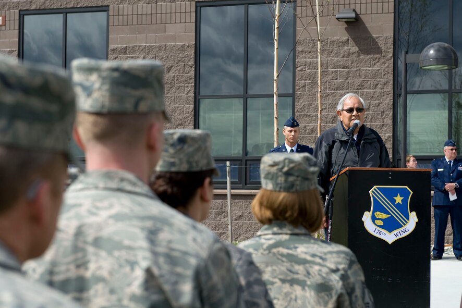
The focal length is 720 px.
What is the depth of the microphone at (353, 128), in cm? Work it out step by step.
Edge pixels: (359, 120), (347, 135)
Real size across the view ≈ 17.9 cm
Size in the image = √((359 − 347)² + (135 − 120)²) = 19 px
Depth = focal length × real size / size in the image = 720 × 17.9 / 19 = 678.3 cm
